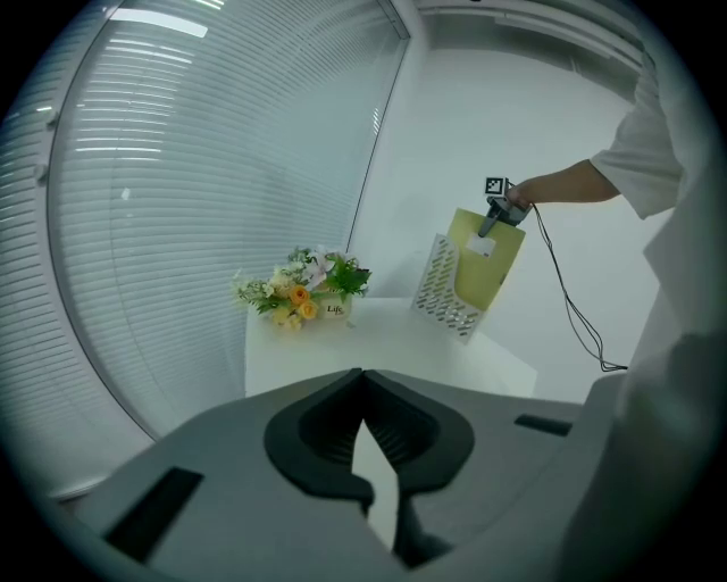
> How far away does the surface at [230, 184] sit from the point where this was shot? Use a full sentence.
The surface at [230, 184] has a depth from the camera of 0.385 m.
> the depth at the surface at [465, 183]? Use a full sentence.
The distance between the lens and the surface at [465, 183] is 0.749 m.
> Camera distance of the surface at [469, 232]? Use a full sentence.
The surface at [469, 232] sits 0.512 m from the camera.
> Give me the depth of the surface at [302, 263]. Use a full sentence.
The estimated depth of the surface at [302, 263] from the camera is 0.412 m.
